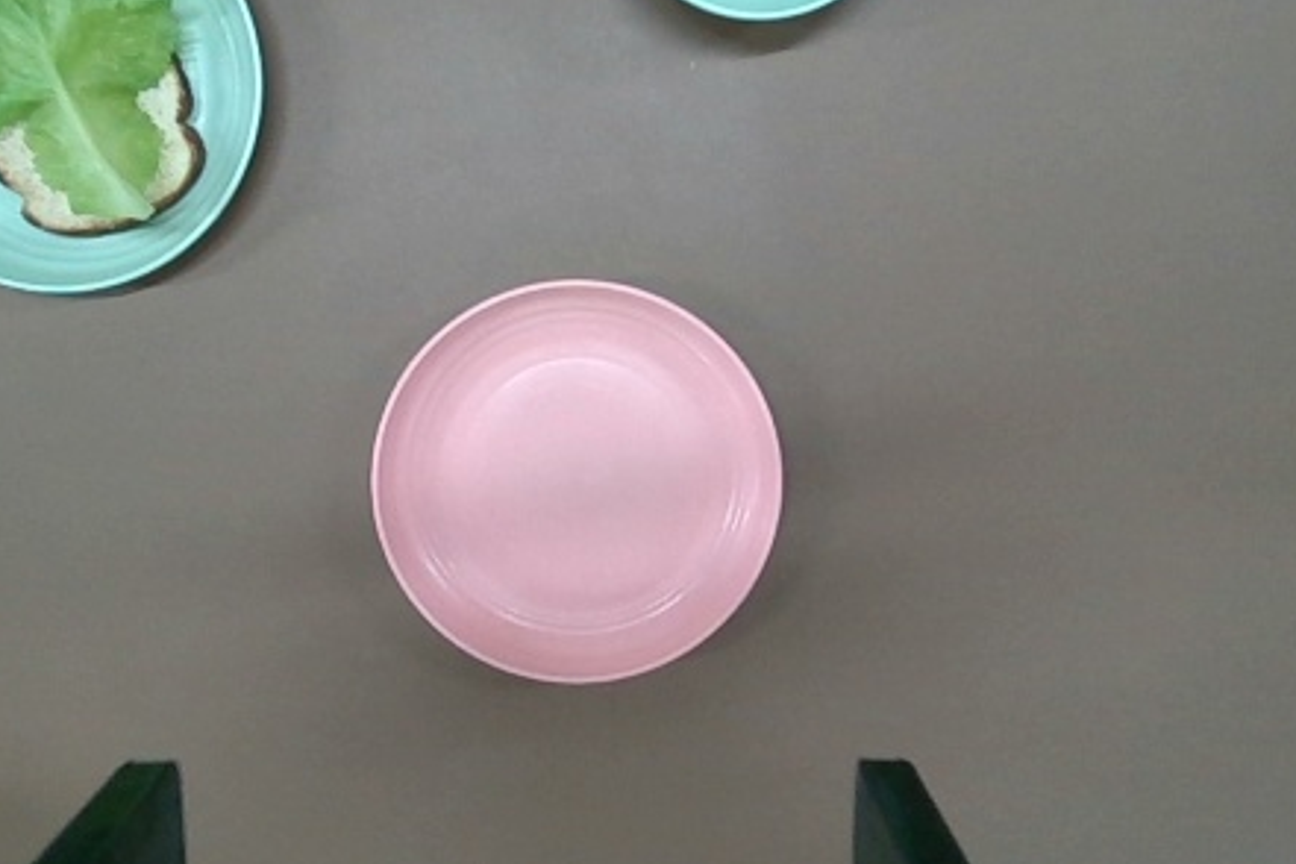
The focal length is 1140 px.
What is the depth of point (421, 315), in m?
0.569
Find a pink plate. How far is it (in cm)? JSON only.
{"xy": [574, 477], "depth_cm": 57.2}
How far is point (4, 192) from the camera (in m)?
0.547
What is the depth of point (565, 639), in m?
0.570
